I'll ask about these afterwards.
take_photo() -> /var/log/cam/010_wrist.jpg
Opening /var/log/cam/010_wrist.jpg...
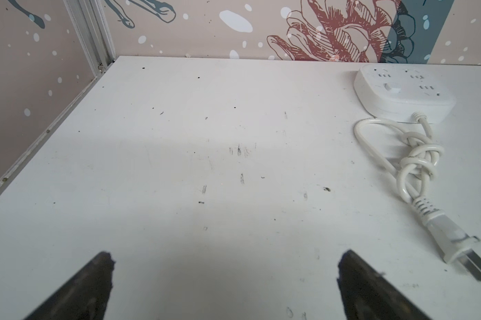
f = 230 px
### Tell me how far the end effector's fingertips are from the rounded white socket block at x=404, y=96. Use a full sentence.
Measured at the fingertips, my distance to the rounded white socket block at x=404, y=96 is 309 mm.

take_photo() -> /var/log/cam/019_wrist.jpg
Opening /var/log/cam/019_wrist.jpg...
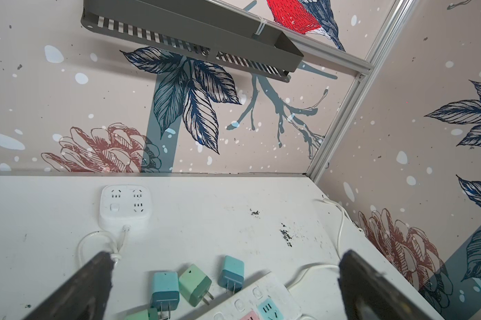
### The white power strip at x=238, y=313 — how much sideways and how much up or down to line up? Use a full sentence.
The in-plane displacement between the gripper axis and the white power strip at x=238, y=313 amounts to 25 mm to the right and 315 mm down.

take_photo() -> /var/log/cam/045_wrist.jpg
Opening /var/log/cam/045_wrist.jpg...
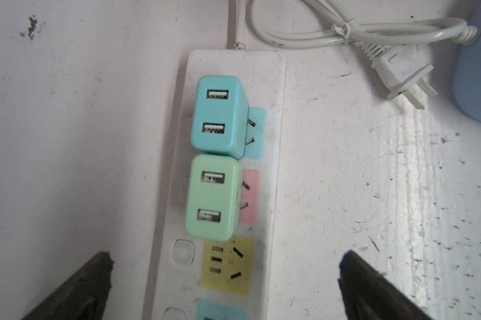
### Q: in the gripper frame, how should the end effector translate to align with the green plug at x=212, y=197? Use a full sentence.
Pointing the fingers straight at the green plug at x=212, y=197 calls for a shift of 5 mm to the left and 4 mm up.

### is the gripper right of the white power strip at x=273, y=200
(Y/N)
N.

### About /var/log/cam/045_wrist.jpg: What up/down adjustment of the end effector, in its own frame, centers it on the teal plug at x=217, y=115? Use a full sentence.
Aligning the fingers with the teal plug at x=217, y=115, as seen in the wrist camera, takes a vertical move of 37 mm up.

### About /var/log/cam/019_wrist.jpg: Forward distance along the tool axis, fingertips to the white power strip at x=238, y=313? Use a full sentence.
Moving straight along its axis, the tool tip reaches the level of the white power strip at x=238, y=313 after 141 mm.

